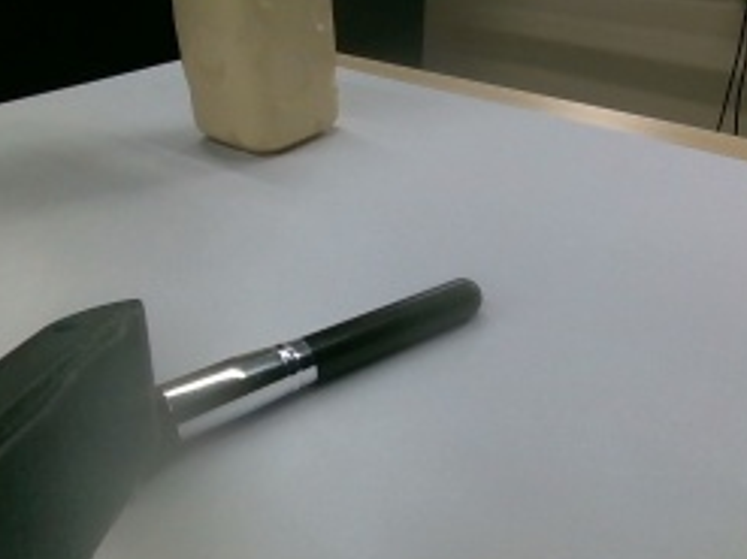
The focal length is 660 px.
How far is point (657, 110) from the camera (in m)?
1.48
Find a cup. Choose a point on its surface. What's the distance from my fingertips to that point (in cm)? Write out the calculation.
Where the fingertips would meet: pixel (465, 315), depth ≈ 11.2 cm
Cup: pixel (252, 13), depth ≈ 38.1 cm
Ahead = object depth − fingertip depth = 38.1 − 11.2 = 26.9 cm
Right of the fingertips ≈ -10.2 cm
Down from the fingertips ≈ -16.0 cm
Straight-line distance = √(ahead² + right² + down²) = √(26.9² + (-10.2)² + (-16.0)²) = 32.9 cm
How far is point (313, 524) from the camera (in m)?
0.19
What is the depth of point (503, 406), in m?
0.23
